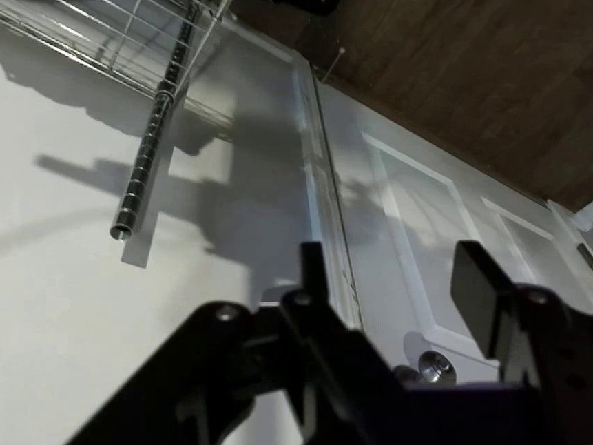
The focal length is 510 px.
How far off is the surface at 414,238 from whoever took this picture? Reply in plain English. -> That's 97.1 cm.
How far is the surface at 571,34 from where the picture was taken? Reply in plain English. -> Roughly 134.5 cm.
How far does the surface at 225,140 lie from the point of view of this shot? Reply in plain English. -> Approximately 82.0 cm.
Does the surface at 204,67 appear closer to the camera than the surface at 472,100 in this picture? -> yes
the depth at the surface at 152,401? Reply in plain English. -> Estimated at 9.1 cm.
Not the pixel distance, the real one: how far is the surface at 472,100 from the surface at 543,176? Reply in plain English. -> 39.3 cm or so.
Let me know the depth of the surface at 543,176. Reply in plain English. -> Its depth is about 163.1 cm.
